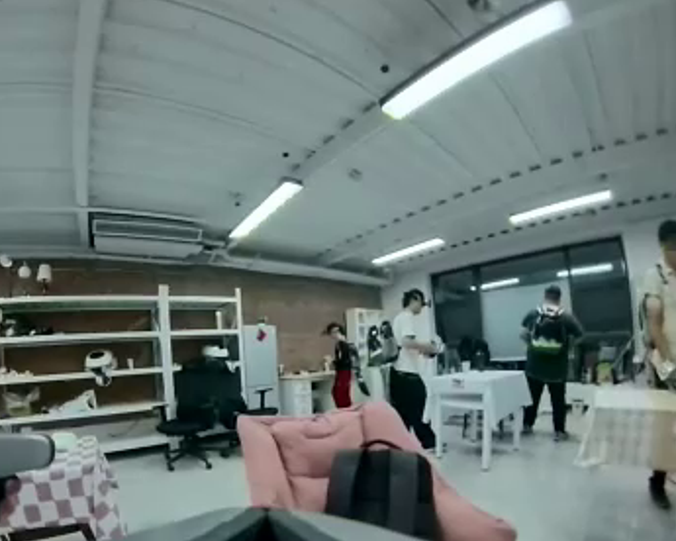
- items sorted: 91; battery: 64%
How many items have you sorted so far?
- I have sorted 91 items so far.
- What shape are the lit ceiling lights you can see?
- Long and rectangular
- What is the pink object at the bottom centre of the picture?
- It is a pink padded chair.
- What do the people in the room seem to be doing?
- They seem to be standing and working around tables in a workshop-like room.
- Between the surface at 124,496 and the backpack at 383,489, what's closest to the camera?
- The backpack at 383,489.
